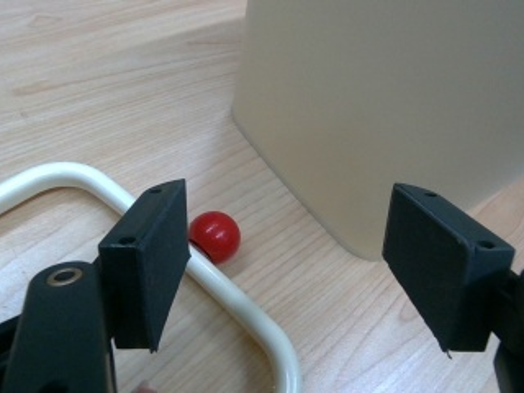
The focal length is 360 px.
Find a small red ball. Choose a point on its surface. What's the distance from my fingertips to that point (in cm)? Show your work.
Where the fingertips would meet: pixel (285, 220), depth: about 11.4 cm
Small red ball: pixel (215, 236), depth: about 16.0 cm
Ahead = object depth - fingertip depth = 16.0 - 11.4 = 4.6 cm
Right of the fingertips: about -2.8 cm
Down from the fingertips: about 1.0 cm
Total distance = sqrt(ahead^2 + right^2 + down^2) = sqrt(4.6^2 + (-2.8)^2 + 1.0^2) = 5.5 cm
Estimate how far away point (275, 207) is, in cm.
19.9
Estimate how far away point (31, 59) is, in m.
0.218
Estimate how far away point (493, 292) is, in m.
0.072
